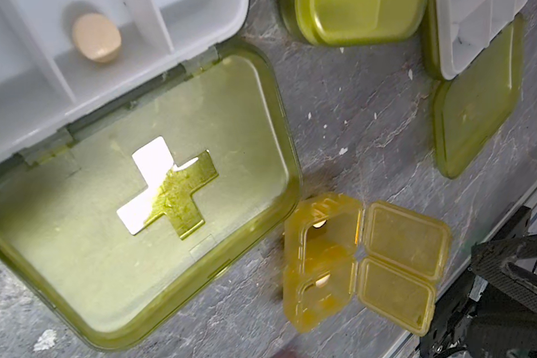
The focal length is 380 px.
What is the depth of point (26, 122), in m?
0.091
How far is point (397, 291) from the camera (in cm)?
18.8
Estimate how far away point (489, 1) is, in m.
0.199
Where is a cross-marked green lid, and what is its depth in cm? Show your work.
Position in the image: (125, 217)
Edges: (33, 289), (276, 83)
Size in pixels = √((276 - 33)² + (289 - 83)²) = 319 px
Actual size ≈ 10.0 cm
Distance from the camera = focal length × actual size / size in pixels = 380 × 10.0 / 319 = 11.9 cm
